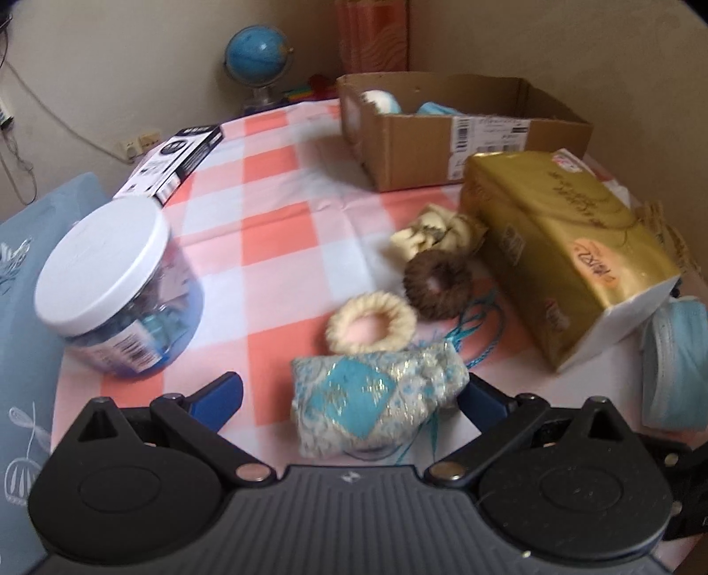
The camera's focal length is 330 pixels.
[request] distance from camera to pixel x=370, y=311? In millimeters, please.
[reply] The camera is 179 mm from pixel x=370, y=311.
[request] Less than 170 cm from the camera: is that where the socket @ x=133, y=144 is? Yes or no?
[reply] yes
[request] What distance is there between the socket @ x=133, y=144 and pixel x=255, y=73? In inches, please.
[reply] ~23.5 in
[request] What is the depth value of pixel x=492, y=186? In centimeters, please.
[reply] Looks like 17.2 cm.
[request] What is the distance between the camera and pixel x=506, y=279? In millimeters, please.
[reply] About 180 mm from the camera.
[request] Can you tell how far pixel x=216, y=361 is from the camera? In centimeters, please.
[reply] Estimated at 17.7 cm.
